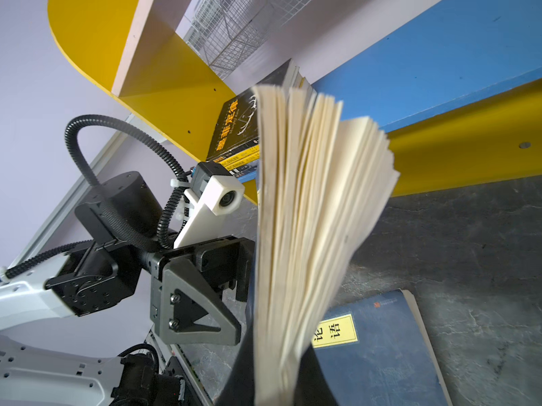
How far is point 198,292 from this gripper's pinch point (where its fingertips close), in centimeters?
10.6

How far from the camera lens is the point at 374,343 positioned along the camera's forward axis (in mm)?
281

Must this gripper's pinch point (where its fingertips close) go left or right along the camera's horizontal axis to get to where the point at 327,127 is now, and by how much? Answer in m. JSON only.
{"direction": "right", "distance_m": 0.018}

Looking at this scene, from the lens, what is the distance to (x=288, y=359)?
0.223 feet

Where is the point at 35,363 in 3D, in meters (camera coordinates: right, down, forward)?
(-0.358, 0.229, 0.358)

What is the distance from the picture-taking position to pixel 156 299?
20.7 cm

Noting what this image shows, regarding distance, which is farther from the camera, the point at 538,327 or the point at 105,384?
the point at 105,384

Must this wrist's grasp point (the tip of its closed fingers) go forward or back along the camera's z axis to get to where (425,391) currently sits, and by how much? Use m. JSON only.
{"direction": "forward", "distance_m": 0.138}

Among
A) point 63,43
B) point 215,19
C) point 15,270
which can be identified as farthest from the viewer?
point 215,19

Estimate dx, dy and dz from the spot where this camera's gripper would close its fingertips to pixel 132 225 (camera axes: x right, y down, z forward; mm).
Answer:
(-147, -25, 149)

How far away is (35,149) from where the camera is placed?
59.0 centimetres

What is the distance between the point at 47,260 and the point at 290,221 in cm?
36.4

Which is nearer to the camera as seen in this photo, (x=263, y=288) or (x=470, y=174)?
(x=263, y=288)

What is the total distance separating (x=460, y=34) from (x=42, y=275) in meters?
0.552

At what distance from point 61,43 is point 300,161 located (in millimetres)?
487

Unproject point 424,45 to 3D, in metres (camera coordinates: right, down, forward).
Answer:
(0.199, -0.191, 0.286)

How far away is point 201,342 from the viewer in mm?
185

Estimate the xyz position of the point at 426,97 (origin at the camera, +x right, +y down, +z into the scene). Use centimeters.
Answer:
(16.9, -10.8, 24.3)

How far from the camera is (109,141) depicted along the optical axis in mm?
670

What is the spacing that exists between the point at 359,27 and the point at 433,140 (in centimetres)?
29.3

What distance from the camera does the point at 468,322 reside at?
244 millimetres

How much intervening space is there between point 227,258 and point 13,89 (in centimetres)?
74.3

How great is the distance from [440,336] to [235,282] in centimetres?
23.8

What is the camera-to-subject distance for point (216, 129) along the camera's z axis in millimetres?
503

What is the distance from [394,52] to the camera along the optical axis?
0.324m

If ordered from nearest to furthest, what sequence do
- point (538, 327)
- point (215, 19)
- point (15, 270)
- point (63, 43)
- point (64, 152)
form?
point (538, 327)
point (15, 270)
point (63, 43)
point (215, 19)
point (64, 152)

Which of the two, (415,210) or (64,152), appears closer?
(415,210)
